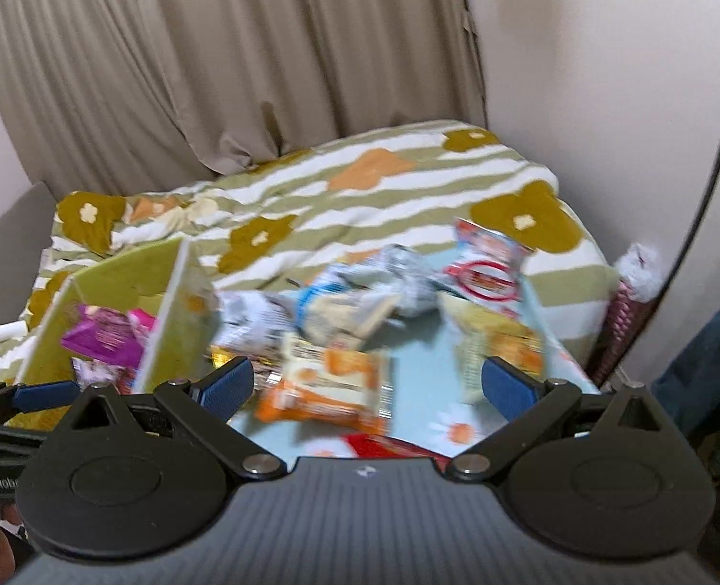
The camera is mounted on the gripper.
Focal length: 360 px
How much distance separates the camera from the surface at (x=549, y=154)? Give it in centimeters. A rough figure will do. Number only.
100
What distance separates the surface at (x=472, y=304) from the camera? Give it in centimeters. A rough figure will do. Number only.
31
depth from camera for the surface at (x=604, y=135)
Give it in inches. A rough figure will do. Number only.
27
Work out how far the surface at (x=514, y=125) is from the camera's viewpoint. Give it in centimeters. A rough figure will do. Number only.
115
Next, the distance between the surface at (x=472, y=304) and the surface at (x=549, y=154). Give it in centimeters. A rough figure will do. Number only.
98
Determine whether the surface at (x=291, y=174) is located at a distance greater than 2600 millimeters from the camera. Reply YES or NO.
NO.
